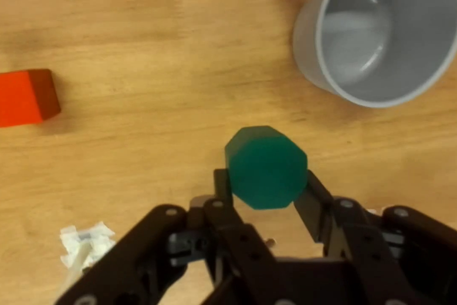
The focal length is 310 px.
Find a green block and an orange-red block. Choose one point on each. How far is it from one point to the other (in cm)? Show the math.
Green block: pixel (265, 159), depth ≈ 14.9 cm
Orange-red block: pixel (21, 92), depth ≈ 18.7 cm
Difference across the image ≈ 14.5 cm
Depth difference = 18.7 − 14.9 = 3.8 cm
Distance = √(difference across the image² + depth difference²) = √(14.5² + 3.8²) = 15.0 cm
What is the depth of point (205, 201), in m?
0.131
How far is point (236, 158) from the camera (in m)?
0.149
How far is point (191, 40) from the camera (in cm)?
21.9
